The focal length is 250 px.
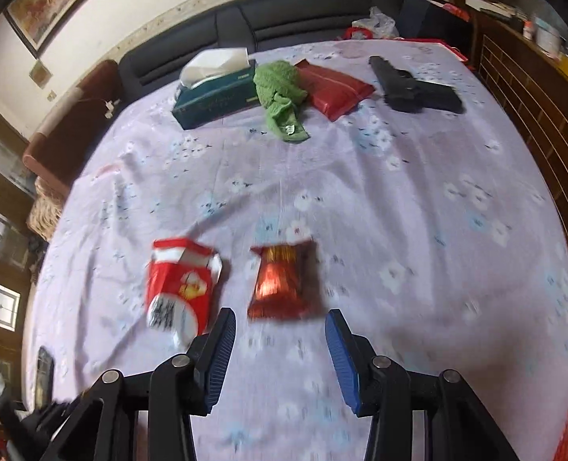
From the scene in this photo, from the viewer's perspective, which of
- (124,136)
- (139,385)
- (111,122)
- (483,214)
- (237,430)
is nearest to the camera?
(139,385)

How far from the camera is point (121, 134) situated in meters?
0.466

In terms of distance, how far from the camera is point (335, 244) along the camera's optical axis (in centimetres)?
20.7

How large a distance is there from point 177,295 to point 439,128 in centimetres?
34.2

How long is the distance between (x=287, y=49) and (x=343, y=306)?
52.1cm

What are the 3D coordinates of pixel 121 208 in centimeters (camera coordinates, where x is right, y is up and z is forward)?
(-25.0, 3.9, 31.8)

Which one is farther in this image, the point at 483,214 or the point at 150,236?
the point at 150,236

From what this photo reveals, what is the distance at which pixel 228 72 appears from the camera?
31.2 centimetres

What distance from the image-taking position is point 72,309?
0.260 metres

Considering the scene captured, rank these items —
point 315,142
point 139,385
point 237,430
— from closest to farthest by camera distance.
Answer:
1. point 139,385
2. point 237,430
3. point 315,142

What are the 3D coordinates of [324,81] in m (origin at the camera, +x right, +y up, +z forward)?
(0.058, 0.214, 0.299)

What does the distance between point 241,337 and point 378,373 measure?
0.485 ft

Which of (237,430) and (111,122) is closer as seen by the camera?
(237,430)

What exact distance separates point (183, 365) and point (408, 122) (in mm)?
320

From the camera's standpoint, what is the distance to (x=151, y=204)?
11.81 inches

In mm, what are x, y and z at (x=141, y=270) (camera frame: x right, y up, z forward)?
(-169, -45, 252)

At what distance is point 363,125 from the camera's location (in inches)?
10.20

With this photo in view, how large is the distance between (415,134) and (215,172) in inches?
9.71

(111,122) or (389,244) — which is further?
(111,122)

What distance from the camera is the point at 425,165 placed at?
0.724 ft

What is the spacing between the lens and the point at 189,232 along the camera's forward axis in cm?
25.4

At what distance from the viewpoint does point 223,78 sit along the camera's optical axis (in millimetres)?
314

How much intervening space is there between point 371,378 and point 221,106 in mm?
376
